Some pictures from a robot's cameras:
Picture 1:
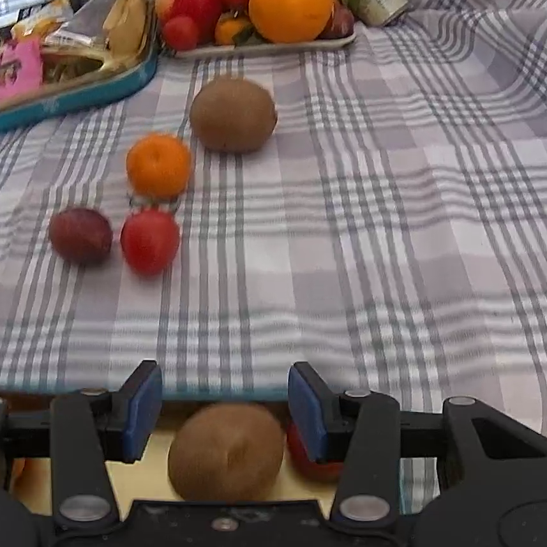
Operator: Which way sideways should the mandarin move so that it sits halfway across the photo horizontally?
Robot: right
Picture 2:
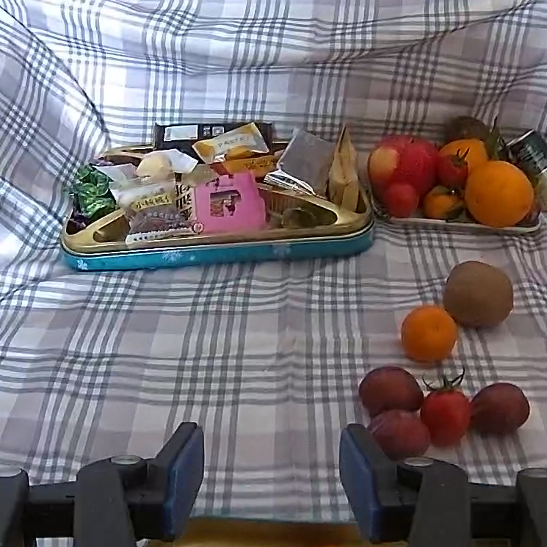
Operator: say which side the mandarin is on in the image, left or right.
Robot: right
